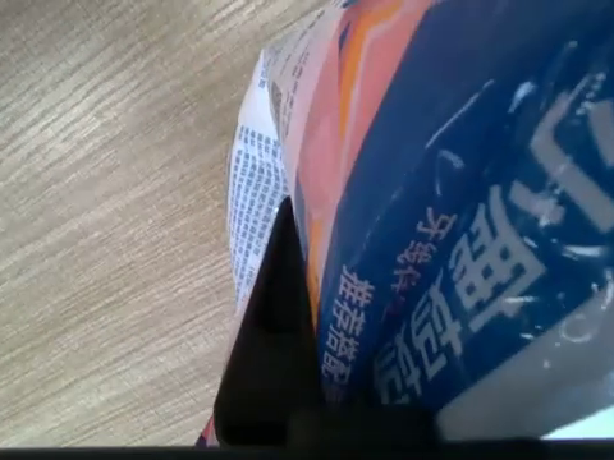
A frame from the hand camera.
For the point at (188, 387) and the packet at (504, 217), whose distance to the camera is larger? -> point at (188, 387)
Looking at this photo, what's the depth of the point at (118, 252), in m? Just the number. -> 0.179
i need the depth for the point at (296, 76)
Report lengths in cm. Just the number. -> 8.8
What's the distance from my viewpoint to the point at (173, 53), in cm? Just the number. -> 15.1
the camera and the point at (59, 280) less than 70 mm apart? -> No
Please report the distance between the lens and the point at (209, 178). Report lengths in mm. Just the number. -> 167
